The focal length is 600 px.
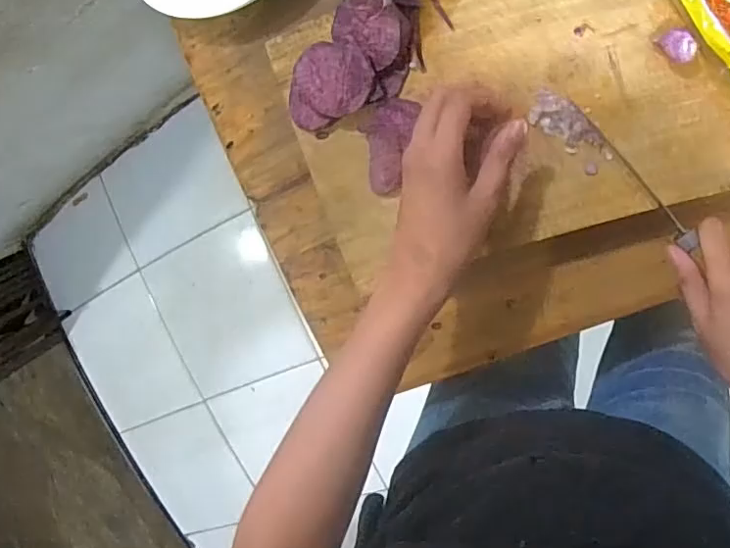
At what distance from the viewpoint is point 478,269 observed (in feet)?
1.661

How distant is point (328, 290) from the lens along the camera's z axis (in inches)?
21.76

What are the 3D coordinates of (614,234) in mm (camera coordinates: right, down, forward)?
(203, -37, 469)

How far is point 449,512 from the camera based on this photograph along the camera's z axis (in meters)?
0.394

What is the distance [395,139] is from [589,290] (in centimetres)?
20.9

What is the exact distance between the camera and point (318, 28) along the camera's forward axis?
447 millimetres

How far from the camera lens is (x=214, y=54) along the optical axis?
20.32 inches

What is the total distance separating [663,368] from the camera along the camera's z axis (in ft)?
1.779

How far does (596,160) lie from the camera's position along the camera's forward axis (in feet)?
1.372

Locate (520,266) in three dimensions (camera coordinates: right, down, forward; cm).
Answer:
(13.0, -0.7, 49.4)

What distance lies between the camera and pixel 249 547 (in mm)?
358

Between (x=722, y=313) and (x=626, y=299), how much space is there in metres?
0.134

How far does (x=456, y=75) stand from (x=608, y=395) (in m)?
0.360

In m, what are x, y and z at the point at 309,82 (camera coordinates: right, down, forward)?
(-0.048, -0.145, 0.445)

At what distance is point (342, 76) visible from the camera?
1.429 feet
